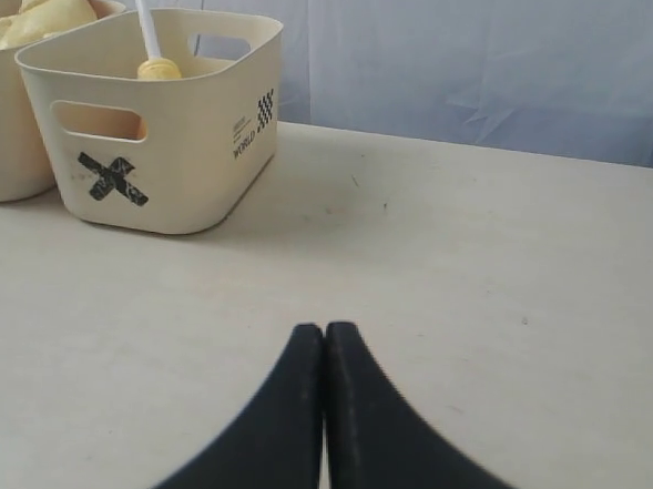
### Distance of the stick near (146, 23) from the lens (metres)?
About 0.527 metres.

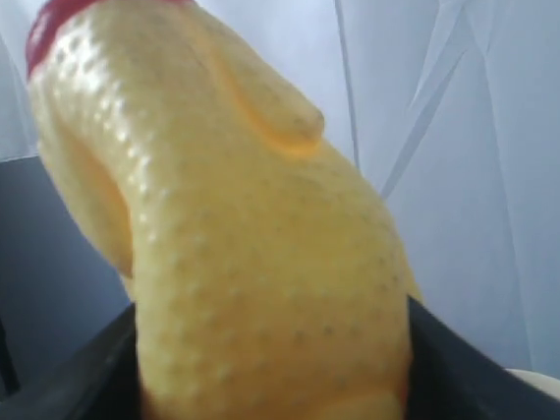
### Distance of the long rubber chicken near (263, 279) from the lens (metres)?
About 0.084 metres.

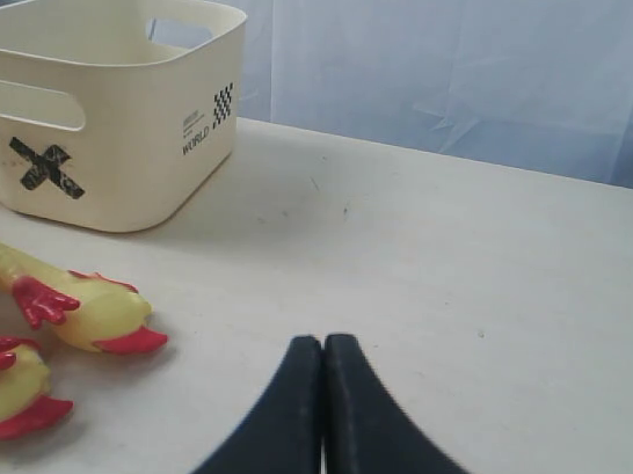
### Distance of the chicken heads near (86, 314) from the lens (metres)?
About 0.329 metres.

